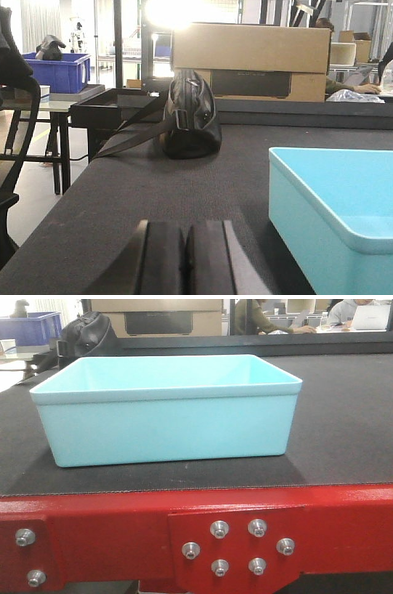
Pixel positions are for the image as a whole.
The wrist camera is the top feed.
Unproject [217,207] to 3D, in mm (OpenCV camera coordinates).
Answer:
(30, 87, 522)

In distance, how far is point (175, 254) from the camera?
92 mm

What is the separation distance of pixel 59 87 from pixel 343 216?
156.2cm

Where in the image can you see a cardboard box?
(252, 59)

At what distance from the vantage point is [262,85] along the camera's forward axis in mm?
1124

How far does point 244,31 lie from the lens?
3.730 feet

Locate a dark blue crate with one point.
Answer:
(59,71)

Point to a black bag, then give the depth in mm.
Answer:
(190, 118), 697 mm

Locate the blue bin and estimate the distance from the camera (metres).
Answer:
[346,231], 0.269 metres

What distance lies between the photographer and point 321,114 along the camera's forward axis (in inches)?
44.96

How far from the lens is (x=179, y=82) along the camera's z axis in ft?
2.417

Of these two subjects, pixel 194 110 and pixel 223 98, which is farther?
pixel 223 98

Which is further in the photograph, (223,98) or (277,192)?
(223,98)

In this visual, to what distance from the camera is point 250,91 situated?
3.699ft

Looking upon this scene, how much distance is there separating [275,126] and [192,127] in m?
0.519

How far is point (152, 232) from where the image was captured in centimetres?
10.1

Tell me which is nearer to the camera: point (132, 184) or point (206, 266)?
point (206, 266)

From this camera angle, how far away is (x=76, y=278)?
0.340 meters

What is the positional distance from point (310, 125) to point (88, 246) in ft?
2.959

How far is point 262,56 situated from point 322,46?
191 mm

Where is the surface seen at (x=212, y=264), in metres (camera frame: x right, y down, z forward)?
(0.004, 0.028, 0.088)
